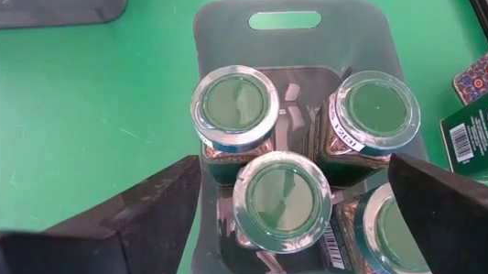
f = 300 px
- breadth of the green lid at column 234, row 101: 3 cm
- camera depth of the green lid at column 234, row 101: 15 cm
